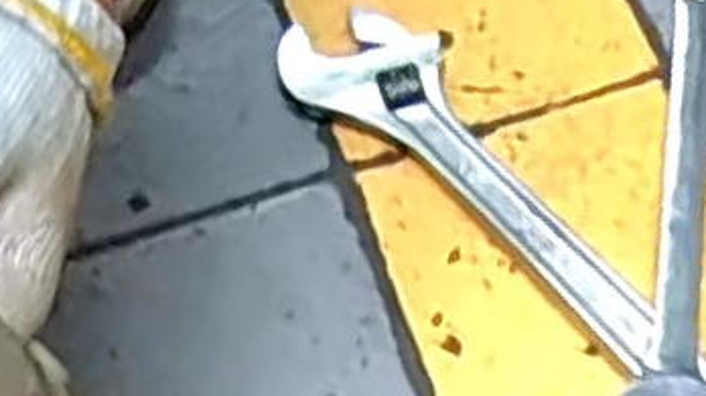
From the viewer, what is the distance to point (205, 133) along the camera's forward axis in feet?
1.969

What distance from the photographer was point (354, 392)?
543mm

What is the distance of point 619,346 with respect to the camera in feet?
1.771

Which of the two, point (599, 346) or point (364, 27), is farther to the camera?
point (364, 27)

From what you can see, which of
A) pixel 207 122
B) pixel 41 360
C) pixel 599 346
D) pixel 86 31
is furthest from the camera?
pixel 207 122

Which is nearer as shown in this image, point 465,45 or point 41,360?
point 41,360

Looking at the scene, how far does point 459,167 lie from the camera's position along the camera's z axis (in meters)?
0.579

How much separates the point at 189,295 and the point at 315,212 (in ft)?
0.204

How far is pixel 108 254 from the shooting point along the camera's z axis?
1.880 feet

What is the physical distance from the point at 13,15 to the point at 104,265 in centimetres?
23.8

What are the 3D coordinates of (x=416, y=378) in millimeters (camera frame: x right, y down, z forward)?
(25, 71, 545)

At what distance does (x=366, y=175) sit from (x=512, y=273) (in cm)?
7.6

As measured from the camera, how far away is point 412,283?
564mm

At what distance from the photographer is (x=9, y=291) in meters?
0.344

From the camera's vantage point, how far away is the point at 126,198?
1.921ft

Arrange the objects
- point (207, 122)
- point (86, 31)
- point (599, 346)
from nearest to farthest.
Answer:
point (86, 31), point (599, 346), point (207, 122)

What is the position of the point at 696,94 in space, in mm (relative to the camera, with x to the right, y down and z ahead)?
(149, -45, 595)

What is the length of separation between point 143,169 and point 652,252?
21.6 cm

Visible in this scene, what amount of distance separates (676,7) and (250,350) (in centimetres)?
24.3

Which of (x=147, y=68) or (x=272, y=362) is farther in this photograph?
(x=147, y=68)

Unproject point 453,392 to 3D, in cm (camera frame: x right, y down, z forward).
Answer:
(3.9, 7.6, 54.1)

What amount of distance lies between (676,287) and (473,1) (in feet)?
0.553

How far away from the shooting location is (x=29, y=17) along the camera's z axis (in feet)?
1.136
